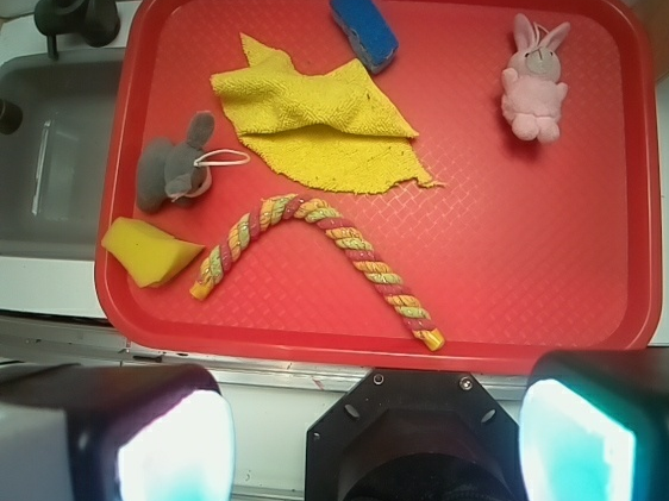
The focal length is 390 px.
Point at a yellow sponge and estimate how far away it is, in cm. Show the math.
Position in the image: (149, 254)
Edge pixels: (104, 238), (181, 270)
Span in the image = √((181 - 104)² + (270 - 238)²) = 83 px
Real span ≈ 5.9 cm
Depth = focal length × real span / span in the image = 390 × 5.9 / 83 = 27.7 cm
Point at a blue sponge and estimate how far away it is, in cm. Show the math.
Position in the image: (362, 25)
Edge pixels: (348, 39), (382, 16)
Span in the image = √((382 - 348)² + (39 - 16)²) = 41 px
Real span ≈ 3.2 cm
Depth = focal length × real span / span in the image = 390 × 3.2 / 41 = 30.4 cm
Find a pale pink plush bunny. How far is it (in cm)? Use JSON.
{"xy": [535, 81], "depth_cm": 28.7}
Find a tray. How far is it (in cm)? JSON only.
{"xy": [535, 289], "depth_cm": 29.3}
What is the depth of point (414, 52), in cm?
31.2
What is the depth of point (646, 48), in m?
0.297
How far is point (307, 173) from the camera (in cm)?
30.3
